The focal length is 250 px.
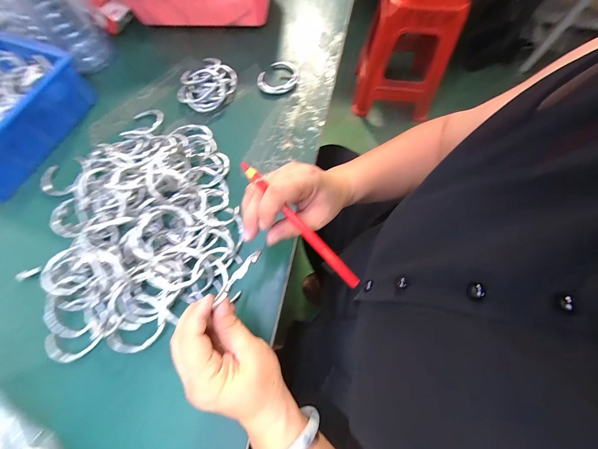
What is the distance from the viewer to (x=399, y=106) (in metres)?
1.278

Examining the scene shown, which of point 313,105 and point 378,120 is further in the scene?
point 378,120

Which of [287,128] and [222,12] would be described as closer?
[287,128]

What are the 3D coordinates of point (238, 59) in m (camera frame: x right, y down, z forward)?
(-0.125, -0.337, 0.515)

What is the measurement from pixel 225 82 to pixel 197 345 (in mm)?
389

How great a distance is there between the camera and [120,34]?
18.75 inches

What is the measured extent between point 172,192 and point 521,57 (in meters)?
2.051

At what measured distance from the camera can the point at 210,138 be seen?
378 millimetres

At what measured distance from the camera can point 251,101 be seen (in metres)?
0.418

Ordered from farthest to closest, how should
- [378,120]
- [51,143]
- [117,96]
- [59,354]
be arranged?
[378,120] > [117,96] > [51,143] > [59,354]

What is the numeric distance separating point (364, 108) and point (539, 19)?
1.054 m

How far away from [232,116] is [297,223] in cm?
26.7

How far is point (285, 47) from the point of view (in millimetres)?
512

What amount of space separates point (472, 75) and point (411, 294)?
6.104 ft

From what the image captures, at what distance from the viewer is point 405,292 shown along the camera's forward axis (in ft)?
0.627

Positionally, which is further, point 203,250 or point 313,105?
point 313,105

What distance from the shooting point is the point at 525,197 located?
16.4 cm

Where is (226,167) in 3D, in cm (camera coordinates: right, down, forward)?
(-10.6, -8.3, 36.7)

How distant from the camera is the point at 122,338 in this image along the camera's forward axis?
287mm

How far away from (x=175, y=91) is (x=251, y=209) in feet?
1.116

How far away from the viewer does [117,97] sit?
1.430 feet

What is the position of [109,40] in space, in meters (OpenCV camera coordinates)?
(-0.344, -0.333, 0.457)

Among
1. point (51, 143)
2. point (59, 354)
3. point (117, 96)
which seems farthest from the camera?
point (117, 96)
